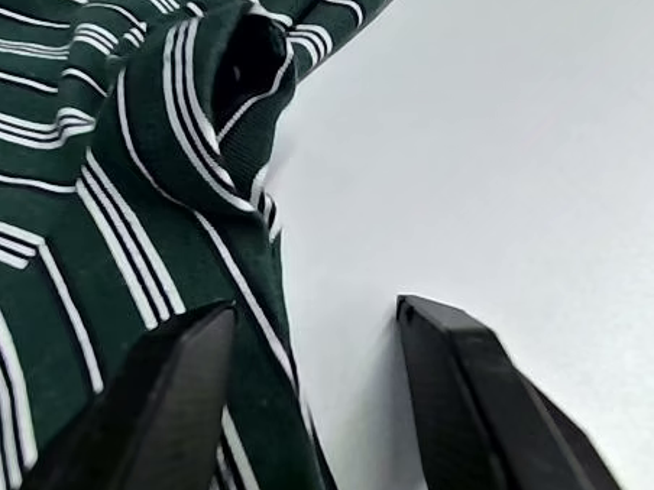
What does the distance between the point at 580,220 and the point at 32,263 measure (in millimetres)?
140

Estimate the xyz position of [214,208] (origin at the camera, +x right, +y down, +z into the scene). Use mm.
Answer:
(-28, -9, 109)

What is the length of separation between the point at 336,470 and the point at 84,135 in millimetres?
113

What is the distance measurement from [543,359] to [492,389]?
0.044 m

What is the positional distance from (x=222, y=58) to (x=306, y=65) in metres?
0.046

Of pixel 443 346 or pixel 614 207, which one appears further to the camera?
pixel 614 207

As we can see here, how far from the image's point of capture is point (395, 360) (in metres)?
0.100

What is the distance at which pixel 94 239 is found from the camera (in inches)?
4.46

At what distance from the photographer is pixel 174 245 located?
11.0cm

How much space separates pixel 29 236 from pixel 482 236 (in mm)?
118

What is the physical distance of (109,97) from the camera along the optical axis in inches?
4.42

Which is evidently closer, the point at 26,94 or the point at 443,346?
the point at 443,346

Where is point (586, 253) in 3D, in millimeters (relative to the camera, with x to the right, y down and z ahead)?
(64, 2, 108)

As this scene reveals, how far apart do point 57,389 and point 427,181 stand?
10.4 cm

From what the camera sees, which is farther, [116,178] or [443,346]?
[116,178]

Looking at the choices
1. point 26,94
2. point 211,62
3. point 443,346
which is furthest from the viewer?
point 26,94

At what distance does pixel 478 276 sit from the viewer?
108 mm

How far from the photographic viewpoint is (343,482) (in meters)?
0.088

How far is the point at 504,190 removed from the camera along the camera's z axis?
119 mm

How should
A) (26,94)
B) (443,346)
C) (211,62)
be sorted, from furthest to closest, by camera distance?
(26,94)
(211,62)
(443,346)

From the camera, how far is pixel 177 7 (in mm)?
160

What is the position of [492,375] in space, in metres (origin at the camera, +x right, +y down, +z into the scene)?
(0.024, 0.019, 0.064)

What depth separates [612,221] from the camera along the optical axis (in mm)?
111
